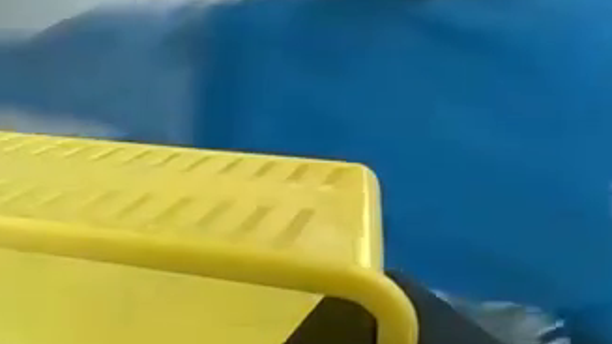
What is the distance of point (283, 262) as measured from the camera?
81 millimetres

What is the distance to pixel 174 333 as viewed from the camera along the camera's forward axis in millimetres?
174

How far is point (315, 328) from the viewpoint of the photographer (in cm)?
7.9

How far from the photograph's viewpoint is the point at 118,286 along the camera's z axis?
173mm

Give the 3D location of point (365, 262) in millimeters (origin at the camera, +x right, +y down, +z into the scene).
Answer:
(8, 13, 83)

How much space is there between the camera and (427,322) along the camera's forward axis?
82 mm

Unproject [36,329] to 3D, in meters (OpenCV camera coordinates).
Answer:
(-0.082, 0.048, 0.184)

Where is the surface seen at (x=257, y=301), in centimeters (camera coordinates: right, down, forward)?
(-1.3, 3.6, 16.6)

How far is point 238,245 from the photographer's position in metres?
0.08

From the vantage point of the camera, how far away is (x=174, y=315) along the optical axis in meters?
0.17

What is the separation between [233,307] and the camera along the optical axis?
0.17 metres

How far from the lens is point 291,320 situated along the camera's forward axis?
16.5cm
